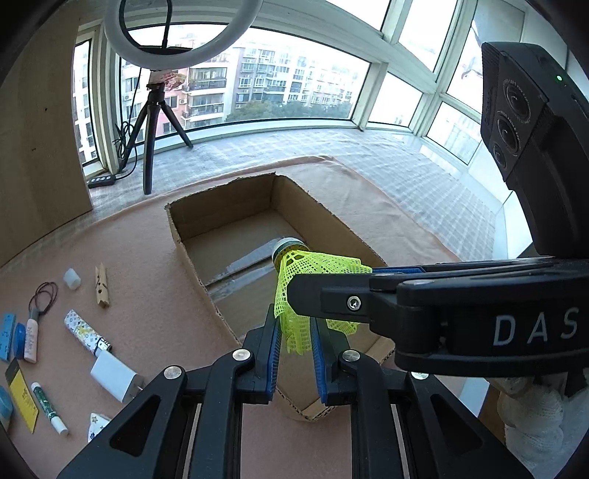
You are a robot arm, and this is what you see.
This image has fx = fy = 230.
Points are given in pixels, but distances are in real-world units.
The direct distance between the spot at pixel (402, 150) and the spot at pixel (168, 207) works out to 88.0 cm.
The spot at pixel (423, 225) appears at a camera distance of 41.4 cm.
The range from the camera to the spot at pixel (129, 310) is 17.5 cm.
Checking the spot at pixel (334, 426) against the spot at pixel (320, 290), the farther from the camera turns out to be the spot at pixel (334, 426).
